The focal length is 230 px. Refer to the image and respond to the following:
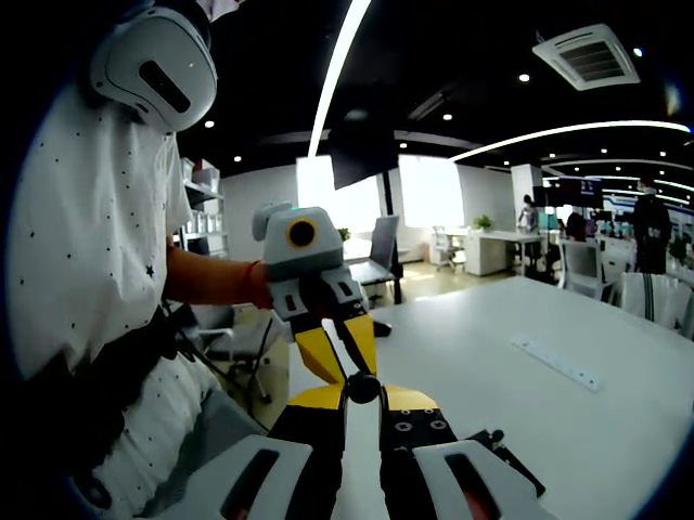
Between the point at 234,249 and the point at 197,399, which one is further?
the point at 234,249

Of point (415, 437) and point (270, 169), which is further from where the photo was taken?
point (270, 169)

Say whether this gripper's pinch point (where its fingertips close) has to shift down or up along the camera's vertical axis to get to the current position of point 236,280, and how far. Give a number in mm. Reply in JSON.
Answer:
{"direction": "up", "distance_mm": 56}

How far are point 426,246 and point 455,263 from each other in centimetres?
92.4

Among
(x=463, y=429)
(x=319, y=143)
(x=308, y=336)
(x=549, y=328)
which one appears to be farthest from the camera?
(x=319, y=143)

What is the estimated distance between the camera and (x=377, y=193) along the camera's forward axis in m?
4.470

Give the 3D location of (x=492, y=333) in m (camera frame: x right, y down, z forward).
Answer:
(0.393, 0.167, 0.577)

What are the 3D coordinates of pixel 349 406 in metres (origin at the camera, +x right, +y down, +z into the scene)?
(-0.017, 0.252, 0.393)

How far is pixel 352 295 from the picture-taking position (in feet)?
0.688

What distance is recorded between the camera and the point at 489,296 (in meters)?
0.853

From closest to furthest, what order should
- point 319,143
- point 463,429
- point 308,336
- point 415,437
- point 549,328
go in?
point 415,437
point 308,336
point 463,429
point 549,328
point 319,143

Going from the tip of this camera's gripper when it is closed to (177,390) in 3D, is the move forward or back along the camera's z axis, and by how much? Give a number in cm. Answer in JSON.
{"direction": "forward", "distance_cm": 2.8}

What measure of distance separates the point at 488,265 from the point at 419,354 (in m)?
3.821

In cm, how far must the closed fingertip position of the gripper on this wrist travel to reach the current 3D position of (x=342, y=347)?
51.5

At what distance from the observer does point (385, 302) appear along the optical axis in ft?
8.727

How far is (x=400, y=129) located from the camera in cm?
346.0

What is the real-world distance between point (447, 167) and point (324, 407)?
19.377 ft

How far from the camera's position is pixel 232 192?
3811 mm

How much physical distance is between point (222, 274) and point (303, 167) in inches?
173.81

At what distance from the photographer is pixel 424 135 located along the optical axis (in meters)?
3.684

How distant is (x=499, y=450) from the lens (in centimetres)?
19.8

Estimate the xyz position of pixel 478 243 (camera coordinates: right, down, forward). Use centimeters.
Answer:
(207.2, -56.6, 355.5)

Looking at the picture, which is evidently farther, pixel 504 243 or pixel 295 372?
pixel 504 243

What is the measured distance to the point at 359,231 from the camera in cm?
450.2

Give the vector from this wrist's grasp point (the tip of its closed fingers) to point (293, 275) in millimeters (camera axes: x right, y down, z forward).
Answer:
(-68, -62, 94)

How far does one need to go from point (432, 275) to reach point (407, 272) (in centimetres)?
54.3

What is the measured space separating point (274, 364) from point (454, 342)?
1.611 m
